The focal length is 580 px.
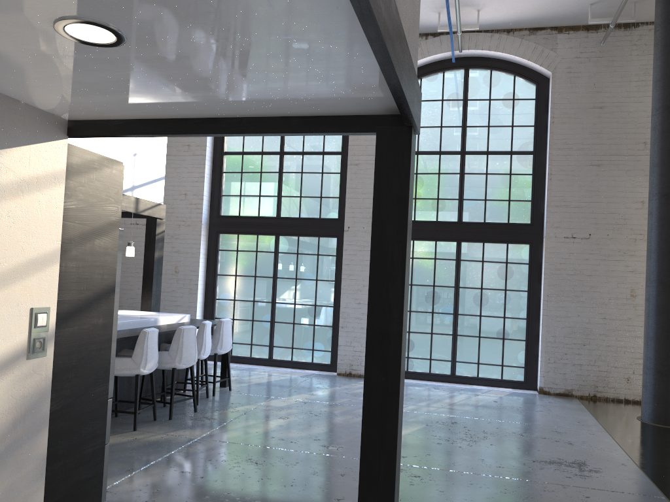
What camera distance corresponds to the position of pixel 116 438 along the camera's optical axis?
16.9ft

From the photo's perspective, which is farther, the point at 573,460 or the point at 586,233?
the point at 586,233

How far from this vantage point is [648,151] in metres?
8.22

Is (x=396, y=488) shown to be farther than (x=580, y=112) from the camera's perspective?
No

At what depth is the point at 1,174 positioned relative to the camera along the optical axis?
2.67m

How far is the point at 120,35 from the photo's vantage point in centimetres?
191

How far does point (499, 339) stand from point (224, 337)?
424 centimetres

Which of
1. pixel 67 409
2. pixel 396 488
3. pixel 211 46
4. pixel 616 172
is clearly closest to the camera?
pixel 211 46

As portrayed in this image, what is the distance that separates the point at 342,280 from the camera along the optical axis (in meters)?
9.20

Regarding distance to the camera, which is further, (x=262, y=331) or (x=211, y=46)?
(x=262, y=331)

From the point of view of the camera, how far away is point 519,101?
29.5 ft

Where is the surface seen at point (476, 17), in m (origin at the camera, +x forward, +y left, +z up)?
(8.43, -2.06, 3.53)

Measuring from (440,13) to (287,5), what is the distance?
7.48m

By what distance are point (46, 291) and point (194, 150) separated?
7.28m

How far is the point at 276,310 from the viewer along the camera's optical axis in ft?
32.1

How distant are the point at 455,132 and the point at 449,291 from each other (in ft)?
8.27

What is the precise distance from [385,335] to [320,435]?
3395mm

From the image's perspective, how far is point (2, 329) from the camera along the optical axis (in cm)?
271

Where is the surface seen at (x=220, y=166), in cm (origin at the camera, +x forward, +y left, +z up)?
(1007, 198, 163)

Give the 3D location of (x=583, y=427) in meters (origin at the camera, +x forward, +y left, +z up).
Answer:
(6.50, -2.79, -1.88)

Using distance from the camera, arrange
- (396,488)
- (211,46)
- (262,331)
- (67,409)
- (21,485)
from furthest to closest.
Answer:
(262,331) > (67,409) > (21,485) > (396,488) > (211,46)

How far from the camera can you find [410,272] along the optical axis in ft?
30.4

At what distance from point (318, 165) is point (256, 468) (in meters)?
6.10
